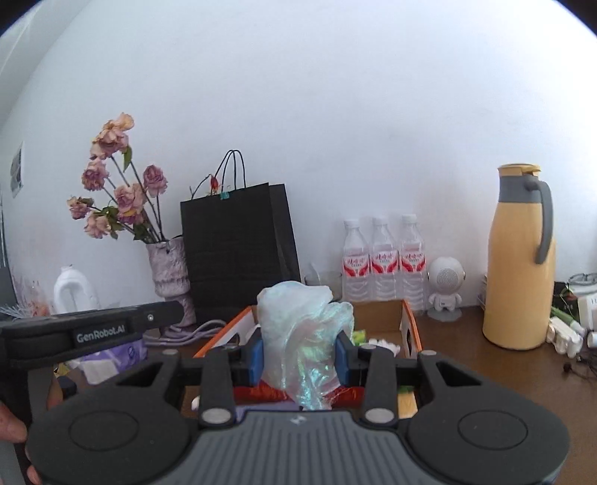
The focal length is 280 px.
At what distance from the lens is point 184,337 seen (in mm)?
630

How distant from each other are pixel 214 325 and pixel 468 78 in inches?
34.05

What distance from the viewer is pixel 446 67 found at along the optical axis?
0.462 meters

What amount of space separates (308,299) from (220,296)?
1.784 ft

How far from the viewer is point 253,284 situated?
603mm

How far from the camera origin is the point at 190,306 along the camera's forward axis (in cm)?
71.5

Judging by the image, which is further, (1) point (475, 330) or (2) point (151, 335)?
(2) point (151, 335)

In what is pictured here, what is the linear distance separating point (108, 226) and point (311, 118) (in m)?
0.586

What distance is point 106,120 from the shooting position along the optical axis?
76.0cm

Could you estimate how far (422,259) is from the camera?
54.7cm

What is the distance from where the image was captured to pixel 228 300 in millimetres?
636

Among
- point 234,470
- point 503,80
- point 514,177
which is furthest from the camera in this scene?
point 503,80

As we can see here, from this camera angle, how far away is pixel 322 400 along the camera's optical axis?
126 millimetres

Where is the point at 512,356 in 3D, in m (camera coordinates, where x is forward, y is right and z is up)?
(0.353, 0.362, -0.150)

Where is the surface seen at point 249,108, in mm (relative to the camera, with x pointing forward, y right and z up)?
(621, -130, 413)

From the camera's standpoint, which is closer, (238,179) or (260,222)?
(260,222)

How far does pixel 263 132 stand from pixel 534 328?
0.719 metres

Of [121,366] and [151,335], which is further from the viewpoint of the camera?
[151,335]

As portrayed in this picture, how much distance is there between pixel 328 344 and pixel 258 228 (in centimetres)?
46.8

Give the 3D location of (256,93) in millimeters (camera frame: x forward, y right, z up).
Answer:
(606, -110, 450)

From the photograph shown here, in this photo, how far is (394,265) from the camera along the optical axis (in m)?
0.569

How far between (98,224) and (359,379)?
0.731 metres

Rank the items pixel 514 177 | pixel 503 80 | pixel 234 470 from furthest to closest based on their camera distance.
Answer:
pixel 503 80 → pixel 514 177 → pixel 234 470
